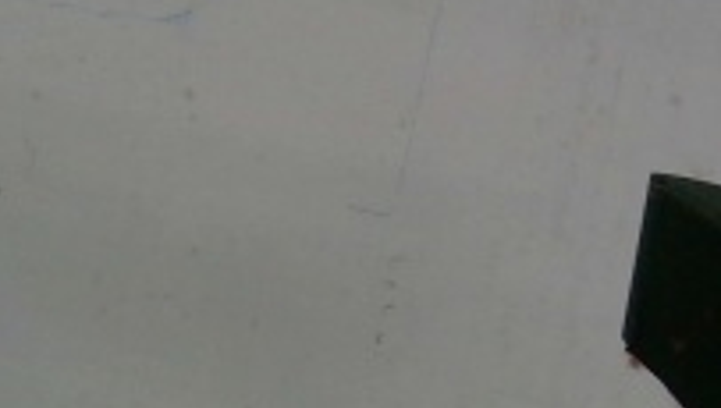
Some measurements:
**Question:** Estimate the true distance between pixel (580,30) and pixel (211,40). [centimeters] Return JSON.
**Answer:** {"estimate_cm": 12.0}

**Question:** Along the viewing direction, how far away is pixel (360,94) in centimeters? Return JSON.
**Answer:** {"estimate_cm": 26.1}

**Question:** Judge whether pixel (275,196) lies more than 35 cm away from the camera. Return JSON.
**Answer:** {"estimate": false}

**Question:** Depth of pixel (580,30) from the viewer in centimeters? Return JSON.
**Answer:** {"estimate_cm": 25.7}

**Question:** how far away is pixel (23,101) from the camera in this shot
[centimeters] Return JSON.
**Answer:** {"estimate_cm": 26.2}

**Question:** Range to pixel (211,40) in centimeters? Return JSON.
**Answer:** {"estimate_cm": 25.8}

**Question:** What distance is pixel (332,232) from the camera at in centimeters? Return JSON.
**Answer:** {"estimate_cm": 27.0}

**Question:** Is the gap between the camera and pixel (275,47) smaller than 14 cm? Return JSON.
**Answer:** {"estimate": false}

